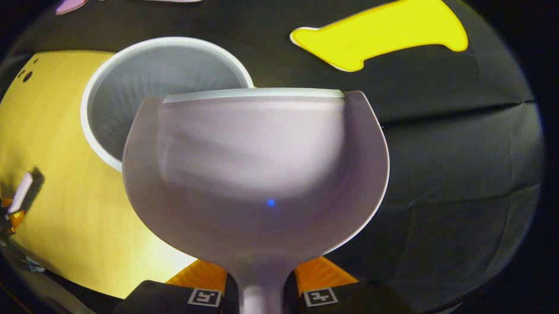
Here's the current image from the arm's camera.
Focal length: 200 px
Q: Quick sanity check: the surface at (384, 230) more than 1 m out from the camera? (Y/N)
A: N
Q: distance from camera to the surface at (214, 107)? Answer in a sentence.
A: From where the picture was taken, the surface at (214, 107) is about 15.4 cm away.
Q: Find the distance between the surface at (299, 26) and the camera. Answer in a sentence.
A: Along the camera's viewing axis, the surface at (299, 26) is 23.1 cm out.
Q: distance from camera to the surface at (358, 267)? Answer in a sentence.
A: The depth of the surface at (358, 267) is 62.2 cm.
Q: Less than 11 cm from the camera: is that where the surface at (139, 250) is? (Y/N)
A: N
